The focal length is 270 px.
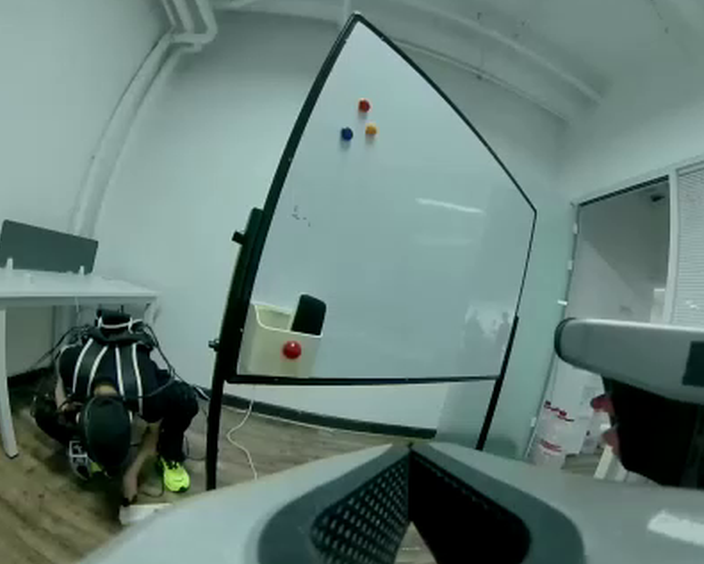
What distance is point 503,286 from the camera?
1054 mm

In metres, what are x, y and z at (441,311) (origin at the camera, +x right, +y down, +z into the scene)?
(0.284, 0.092, 0.823)

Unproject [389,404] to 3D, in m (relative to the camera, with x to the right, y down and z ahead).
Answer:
(0.287, 0.996, 2.032)

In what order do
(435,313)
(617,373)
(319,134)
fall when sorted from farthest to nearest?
(435,313) > (319,134) > (617,373)

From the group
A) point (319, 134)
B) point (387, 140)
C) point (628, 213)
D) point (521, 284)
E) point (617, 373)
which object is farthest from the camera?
point (628, 213)

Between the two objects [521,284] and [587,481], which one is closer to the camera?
[587,481]

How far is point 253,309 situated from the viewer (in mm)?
470

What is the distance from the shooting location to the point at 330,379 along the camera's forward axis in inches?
24.36

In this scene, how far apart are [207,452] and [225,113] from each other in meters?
2.385

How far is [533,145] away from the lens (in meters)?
2.080

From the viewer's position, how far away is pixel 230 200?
2014 millimetres

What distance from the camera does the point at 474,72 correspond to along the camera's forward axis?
6.679 feet

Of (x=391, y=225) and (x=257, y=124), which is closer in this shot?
(x=391, y=225)

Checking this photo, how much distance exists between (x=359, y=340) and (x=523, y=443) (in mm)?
2148

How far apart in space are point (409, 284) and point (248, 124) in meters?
2.066

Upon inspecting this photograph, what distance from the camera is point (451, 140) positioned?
78.3 cm

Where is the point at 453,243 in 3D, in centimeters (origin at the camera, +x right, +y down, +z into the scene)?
(32.3, -13.0, 82.7)

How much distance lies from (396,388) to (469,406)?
0.605 meters

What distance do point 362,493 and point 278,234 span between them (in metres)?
0.513

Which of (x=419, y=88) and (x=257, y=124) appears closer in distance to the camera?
(x=419, y=88)

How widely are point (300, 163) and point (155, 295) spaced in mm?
1916

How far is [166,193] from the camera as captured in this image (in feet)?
6.311

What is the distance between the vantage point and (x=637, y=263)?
6.232 ft
